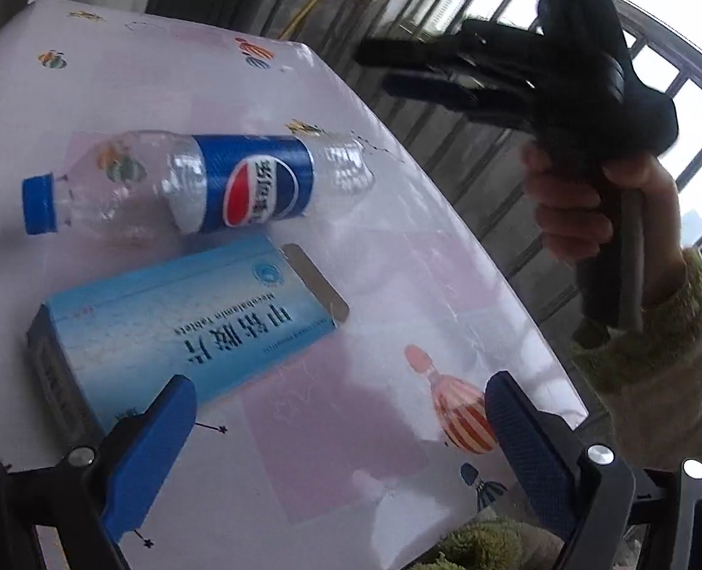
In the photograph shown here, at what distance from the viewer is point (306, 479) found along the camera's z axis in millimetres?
169

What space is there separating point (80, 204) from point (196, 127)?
0.19m

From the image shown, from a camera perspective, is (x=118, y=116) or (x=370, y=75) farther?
(x=370, y=75)

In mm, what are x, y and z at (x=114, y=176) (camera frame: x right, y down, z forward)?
(-116, -53, 156)

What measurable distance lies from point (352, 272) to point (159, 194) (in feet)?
0.51

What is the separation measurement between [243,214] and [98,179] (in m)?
0.08

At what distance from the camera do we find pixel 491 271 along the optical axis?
0.40 m

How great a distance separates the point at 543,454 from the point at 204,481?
0.451 feet

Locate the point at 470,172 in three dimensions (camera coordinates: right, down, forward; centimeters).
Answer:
(37.8, -35.2, 112.2)

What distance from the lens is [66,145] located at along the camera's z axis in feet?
0.70

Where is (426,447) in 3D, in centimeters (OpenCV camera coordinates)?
(4.7, 9.9, 21.5)

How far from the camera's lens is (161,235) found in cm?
21.6

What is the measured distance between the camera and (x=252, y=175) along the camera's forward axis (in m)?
0.20

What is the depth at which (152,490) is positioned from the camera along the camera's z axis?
0.07 m

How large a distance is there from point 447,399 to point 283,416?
12.1cm

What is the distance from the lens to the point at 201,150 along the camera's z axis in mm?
182

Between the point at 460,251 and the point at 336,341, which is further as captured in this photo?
the point at 460,251

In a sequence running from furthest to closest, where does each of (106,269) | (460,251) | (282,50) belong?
(282,50) → (460,251) → (106,269)

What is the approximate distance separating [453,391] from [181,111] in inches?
13.50

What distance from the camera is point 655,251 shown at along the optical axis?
0.16 metres

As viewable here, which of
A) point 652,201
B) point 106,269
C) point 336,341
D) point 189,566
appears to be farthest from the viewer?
point 336,341

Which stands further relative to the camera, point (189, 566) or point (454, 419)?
point (454, 419)

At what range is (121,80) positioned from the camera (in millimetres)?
299
